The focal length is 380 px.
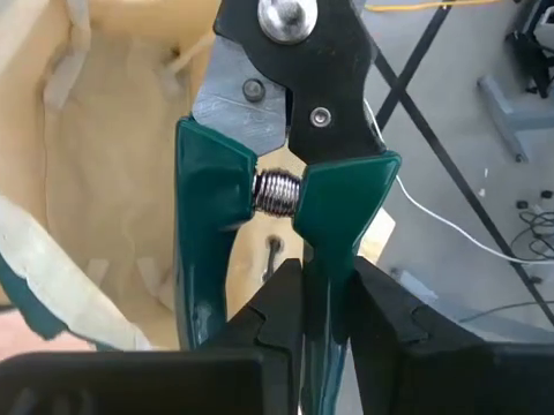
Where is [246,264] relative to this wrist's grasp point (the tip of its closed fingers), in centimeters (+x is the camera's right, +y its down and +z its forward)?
(-2.8, 0.9, 7.6)

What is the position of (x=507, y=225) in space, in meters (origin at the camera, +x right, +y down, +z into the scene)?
(1.490, 0.116, 2.358)

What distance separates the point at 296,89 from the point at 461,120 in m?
2.192

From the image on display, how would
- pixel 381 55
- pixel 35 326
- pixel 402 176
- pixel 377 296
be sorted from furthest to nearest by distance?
pixel 402 176
pixel 381 55
pixel 35 326
pixel 377 296

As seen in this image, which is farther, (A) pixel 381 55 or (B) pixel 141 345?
(A) pixel 381 55

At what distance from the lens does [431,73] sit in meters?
1.806

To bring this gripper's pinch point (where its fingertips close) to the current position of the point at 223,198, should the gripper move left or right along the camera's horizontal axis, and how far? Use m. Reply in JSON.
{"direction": "left", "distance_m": 0.026}

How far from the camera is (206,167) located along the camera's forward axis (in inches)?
3.41

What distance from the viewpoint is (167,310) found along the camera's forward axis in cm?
26.7

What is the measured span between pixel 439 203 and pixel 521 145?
87.0 cm

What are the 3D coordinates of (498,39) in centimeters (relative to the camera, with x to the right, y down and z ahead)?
(129.3, -98.1, 213.4)

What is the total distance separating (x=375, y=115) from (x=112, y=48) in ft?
4.857

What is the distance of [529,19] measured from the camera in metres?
2.100

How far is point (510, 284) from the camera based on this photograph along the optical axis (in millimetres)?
2438

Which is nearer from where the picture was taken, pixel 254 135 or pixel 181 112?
pixel 254 135

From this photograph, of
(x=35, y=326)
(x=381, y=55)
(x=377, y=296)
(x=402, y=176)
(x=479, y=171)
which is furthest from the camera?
(x=479, y=171)

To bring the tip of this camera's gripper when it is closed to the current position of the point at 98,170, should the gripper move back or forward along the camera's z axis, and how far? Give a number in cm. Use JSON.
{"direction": "forward", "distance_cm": 13.4}

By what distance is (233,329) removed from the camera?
0.209ft

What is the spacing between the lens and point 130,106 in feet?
0.817

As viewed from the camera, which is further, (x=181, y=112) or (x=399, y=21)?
(x=399, y=21)

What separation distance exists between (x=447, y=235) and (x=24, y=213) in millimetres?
2104

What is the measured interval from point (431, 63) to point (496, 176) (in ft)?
2.959

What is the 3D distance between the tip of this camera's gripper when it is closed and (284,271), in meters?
0.021

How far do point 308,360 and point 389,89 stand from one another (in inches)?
67.10

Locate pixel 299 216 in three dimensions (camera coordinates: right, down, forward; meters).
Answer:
(0.005, 0.002, 0.087)

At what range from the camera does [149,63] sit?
253 mm

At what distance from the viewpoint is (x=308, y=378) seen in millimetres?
98
